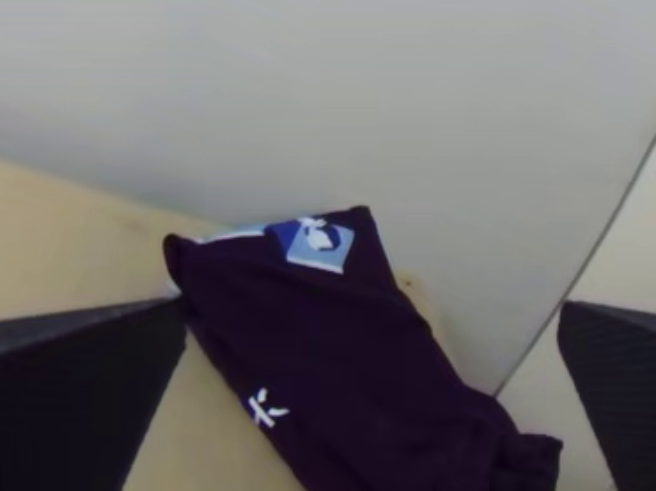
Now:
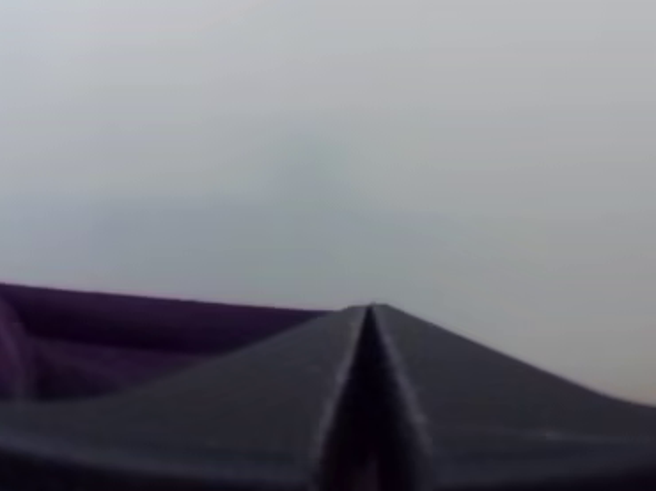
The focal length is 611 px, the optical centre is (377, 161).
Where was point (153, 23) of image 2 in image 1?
out of view
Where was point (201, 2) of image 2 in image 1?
out of view
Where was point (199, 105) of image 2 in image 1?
out of view
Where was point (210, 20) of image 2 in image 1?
out of view
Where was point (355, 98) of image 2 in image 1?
out of view
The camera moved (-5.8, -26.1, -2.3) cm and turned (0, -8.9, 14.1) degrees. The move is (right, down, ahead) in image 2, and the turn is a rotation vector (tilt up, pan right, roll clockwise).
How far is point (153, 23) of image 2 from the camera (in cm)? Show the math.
Match in image 1: out of view, so can't triangulate
Depth ≈ 36.3 cm
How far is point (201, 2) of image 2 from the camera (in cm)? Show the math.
Match in image 1: out of view, so can't triangulate
Depth ≈ 35.7 cm
